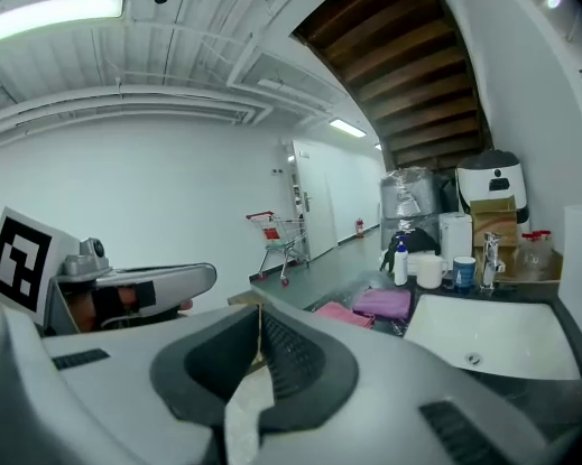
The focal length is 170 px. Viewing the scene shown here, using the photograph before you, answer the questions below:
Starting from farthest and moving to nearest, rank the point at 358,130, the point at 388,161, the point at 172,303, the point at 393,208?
the point at 358,130, the point at 388,161, the point at 393,208, the point at 172,303

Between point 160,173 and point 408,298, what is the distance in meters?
2.149

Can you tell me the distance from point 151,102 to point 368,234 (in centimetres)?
459.6

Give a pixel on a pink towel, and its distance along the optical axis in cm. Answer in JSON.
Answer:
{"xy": [343, 315], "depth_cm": 44.9}

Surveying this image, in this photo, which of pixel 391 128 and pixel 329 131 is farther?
pixel 329 131

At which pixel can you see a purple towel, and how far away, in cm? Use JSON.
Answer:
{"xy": [385, 303], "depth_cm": 45.9}

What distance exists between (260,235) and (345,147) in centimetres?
317.7

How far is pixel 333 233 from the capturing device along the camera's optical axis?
10.962 feet

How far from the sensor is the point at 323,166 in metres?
3.176

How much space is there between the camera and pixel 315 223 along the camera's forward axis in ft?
9.497

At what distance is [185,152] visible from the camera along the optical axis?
1.582 meters

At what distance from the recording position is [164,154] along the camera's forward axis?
142.2cm

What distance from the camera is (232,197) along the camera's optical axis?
6.563 ft

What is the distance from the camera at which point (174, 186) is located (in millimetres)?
1522

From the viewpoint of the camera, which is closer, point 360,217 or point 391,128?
point 391,128

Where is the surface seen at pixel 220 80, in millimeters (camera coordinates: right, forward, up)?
(-737, 1377, 1737)

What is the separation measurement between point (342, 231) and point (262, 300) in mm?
2371

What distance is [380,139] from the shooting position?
74.74 inches

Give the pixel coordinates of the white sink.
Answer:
(489, 336)

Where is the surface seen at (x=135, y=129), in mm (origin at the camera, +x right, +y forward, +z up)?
(-1658, 1166, 1127)
